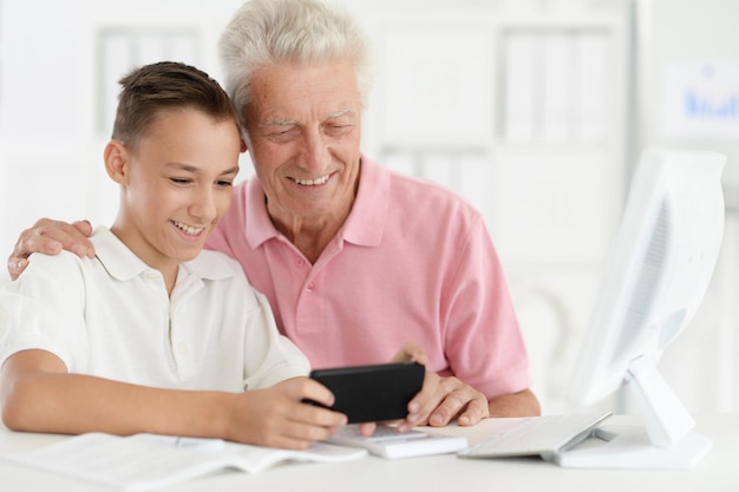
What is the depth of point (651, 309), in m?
1.668
